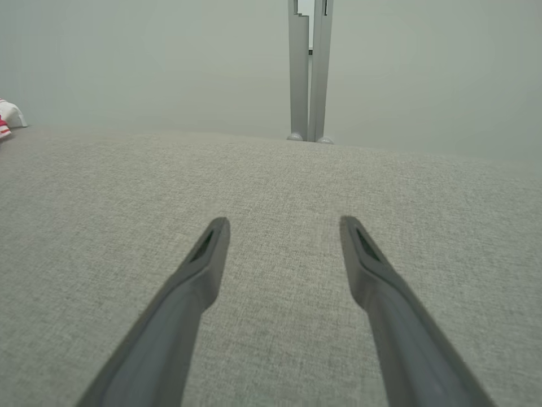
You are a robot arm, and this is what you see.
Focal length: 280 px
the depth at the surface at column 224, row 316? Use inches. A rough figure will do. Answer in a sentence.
The depth of the surface at column 224, row 316 is 6 inches.
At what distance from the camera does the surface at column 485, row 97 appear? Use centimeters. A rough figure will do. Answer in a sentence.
Along the camera's viewing axis, the surface at column 485, row 97 is 48 centimeters out.
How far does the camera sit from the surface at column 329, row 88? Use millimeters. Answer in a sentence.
In this image, the depth of the surface at column 329, row 88 is roughly 552 millimeters.
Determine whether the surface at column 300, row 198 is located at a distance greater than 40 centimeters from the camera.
nope
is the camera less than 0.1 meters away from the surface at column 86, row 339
nope
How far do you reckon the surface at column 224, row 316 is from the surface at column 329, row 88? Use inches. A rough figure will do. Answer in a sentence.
As the crow flies, the surface at column 224, row 316 to the surface at column 329, row 88 is 20 inches.
